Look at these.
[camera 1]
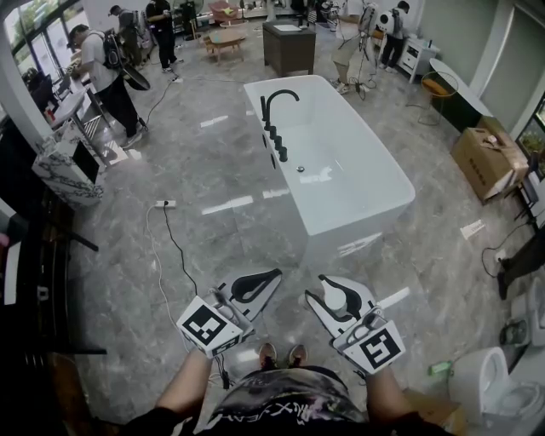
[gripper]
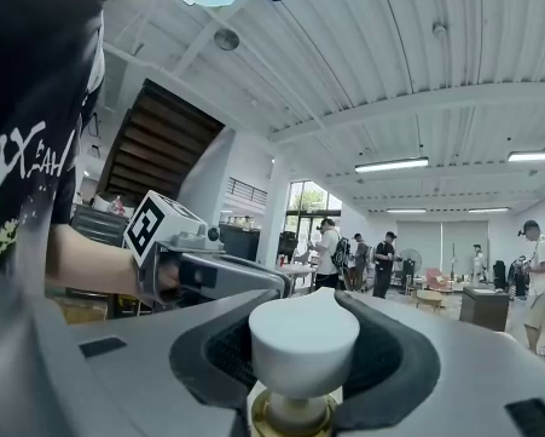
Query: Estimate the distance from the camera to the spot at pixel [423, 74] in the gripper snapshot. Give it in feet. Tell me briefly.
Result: That's 3.5 feet.
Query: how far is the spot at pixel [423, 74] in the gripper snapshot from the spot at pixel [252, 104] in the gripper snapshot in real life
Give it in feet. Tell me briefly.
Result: My estimate is 6.6 feet.
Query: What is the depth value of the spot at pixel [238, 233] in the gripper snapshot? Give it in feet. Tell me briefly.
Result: Looks like 9.1 feet.
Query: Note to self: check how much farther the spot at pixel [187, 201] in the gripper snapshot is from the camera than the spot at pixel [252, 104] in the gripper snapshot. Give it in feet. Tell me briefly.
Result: Something like 3.4 feet.
